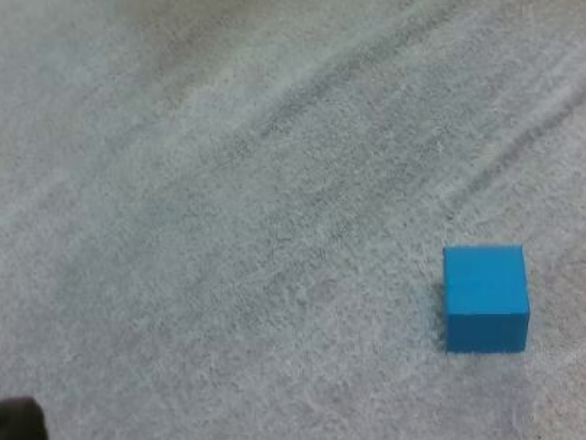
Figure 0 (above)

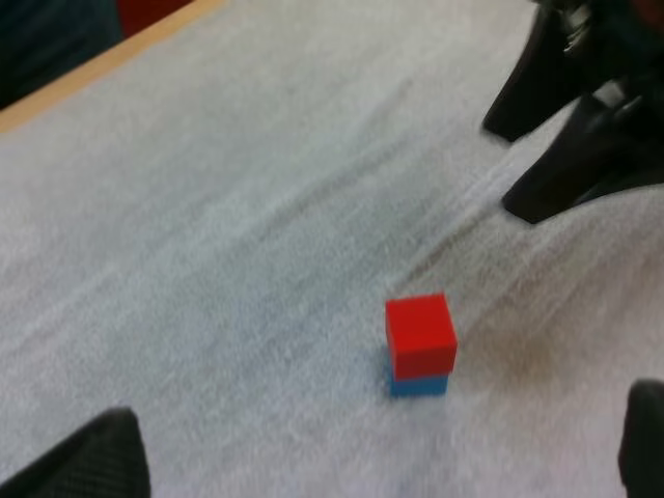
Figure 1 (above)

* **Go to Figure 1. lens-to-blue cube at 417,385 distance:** 41.1 centimeters.
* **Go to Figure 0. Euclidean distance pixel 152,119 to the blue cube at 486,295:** 25.2 centimeters.
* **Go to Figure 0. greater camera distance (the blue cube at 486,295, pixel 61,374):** Pixel 61,374.
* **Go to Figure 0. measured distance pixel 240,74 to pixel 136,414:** 22.4 centimeters.
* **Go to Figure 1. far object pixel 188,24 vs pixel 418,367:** Pixel 188,24.
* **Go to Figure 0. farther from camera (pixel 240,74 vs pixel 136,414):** Pixel 240,74.
